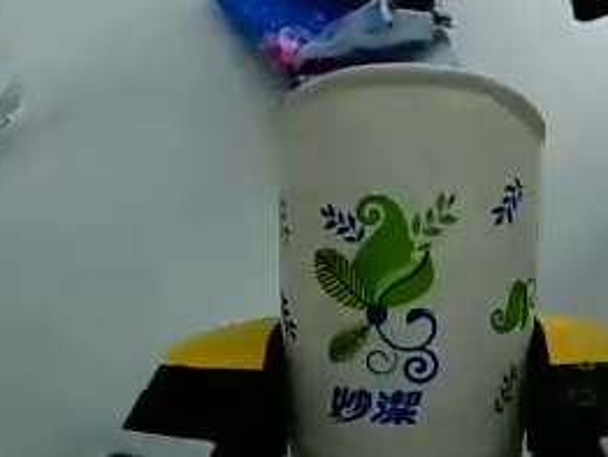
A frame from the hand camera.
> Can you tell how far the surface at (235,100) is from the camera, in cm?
The surface at (235,100) sits about 26.0 cm away.
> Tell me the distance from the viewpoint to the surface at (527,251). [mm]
Its depth is about 93 mm.
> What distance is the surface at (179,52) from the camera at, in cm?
About 28.0 cm from the camera.
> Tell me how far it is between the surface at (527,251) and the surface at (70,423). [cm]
The distance is about 17.9 cm.
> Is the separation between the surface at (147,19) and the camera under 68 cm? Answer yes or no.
Yes
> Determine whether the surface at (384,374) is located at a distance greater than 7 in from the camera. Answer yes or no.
No
